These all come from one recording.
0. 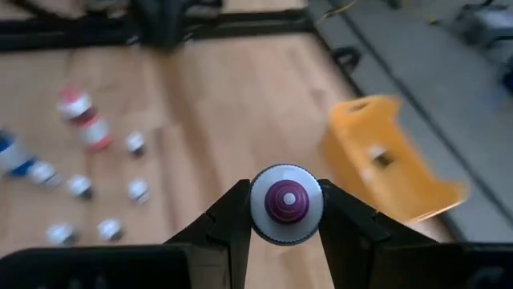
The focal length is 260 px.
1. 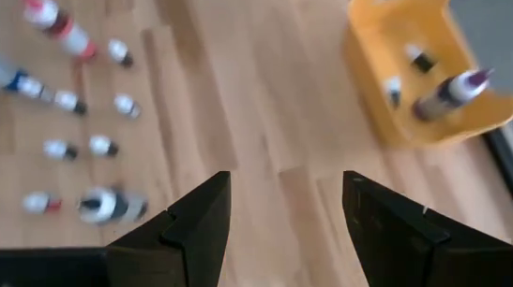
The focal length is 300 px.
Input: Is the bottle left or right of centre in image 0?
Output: left
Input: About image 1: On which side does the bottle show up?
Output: right
